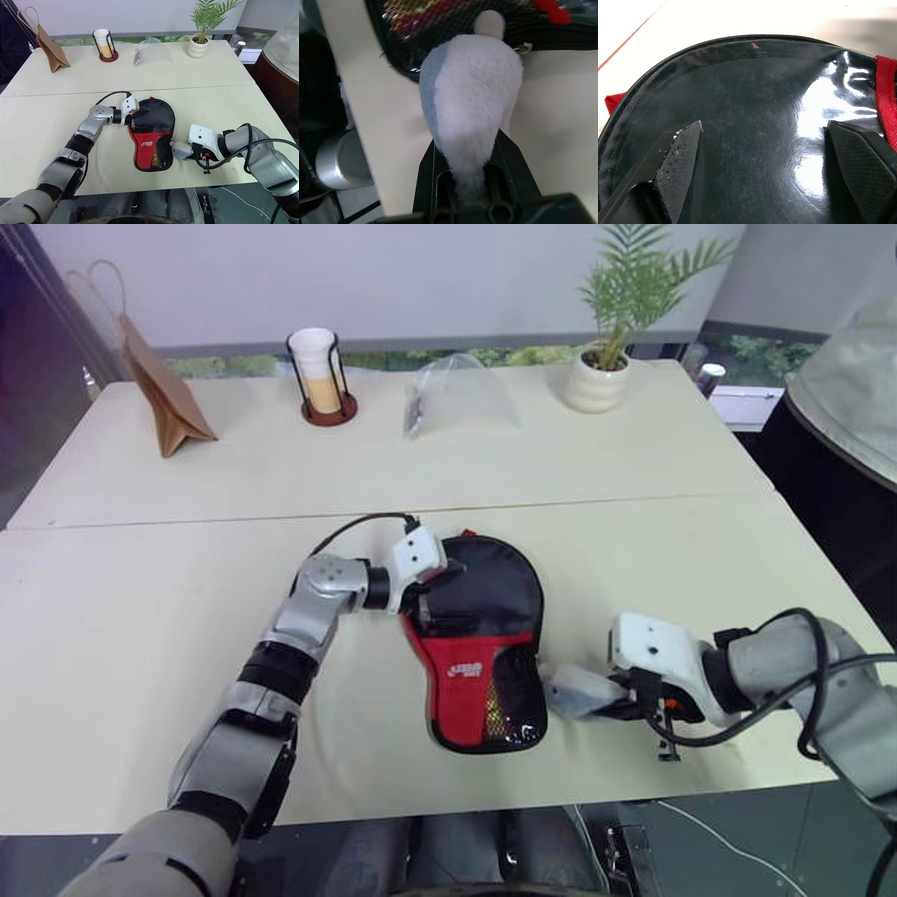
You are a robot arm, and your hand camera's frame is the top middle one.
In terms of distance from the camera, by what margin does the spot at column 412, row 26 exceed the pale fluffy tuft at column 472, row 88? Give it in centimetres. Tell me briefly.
by 6.8 cm
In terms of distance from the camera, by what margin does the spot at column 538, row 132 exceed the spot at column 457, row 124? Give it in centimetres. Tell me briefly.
by 6.7 cm
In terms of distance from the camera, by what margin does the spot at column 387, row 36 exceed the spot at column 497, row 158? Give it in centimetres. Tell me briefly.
by 5.9 cm
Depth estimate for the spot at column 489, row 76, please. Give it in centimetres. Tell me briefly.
Its depth is about 6.2 cm.
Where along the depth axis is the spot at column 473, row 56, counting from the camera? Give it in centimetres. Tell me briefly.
Depth: 6.2 cm.
